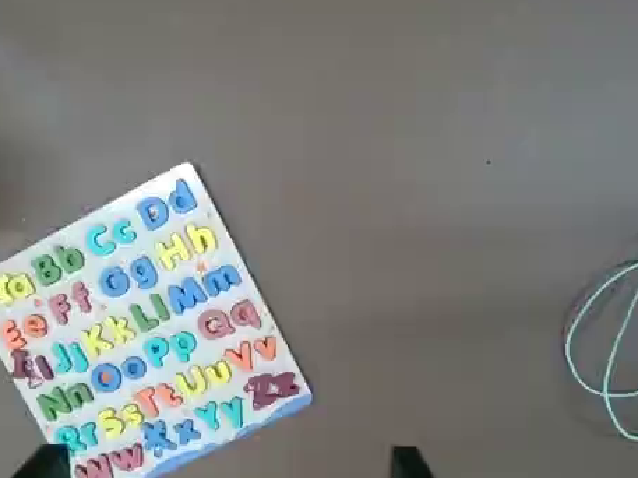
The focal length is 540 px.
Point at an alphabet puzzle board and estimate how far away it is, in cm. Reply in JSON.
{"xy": [138, 331], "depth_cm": 60.8}
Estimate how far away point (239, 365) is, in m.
0.609
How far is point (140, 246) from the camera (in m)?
0.599
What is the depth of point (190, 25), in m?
0.575
